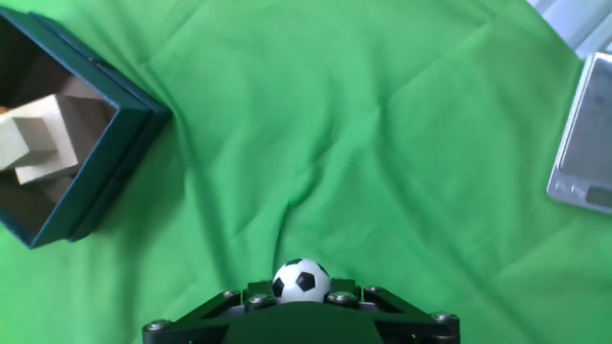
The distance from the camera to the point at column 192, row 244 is 16.5in.
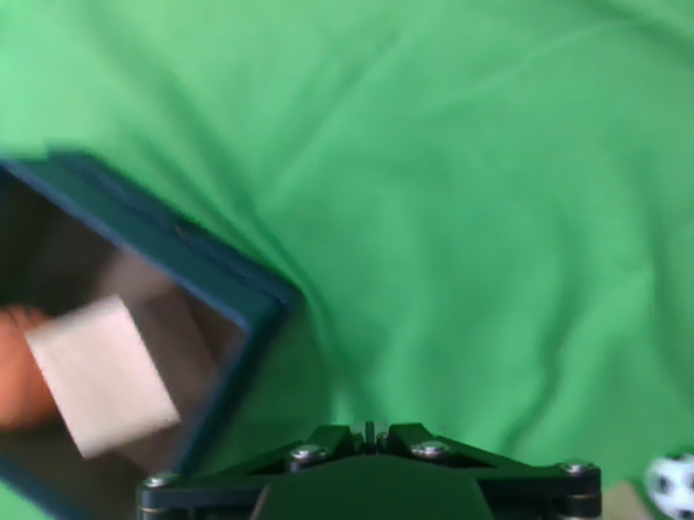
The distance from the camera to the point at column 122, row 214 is 13.3in.
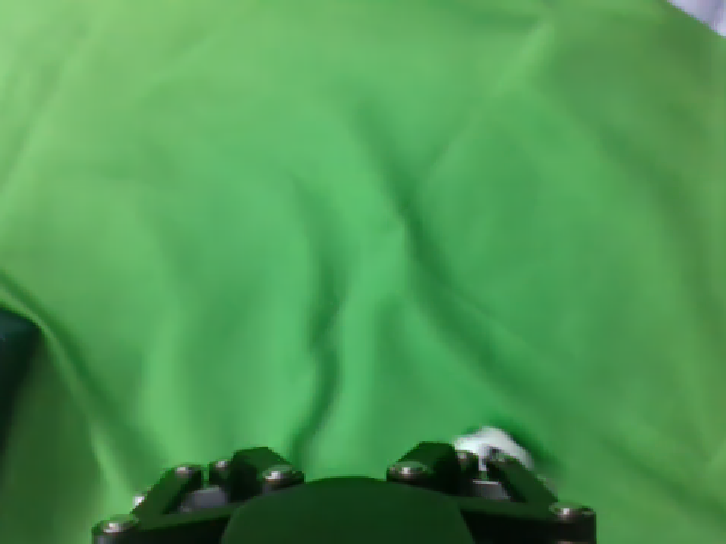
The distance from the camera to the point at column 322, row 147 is 12.9in.
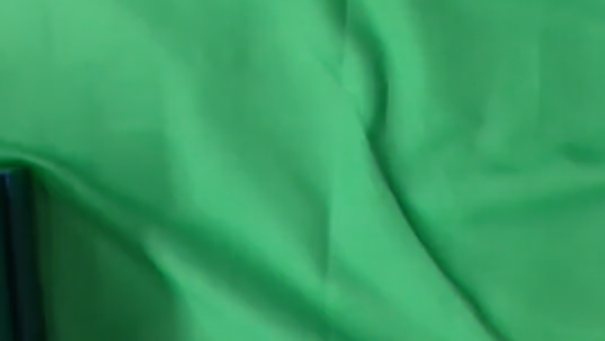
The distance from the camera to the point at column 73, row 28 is 16.5in.
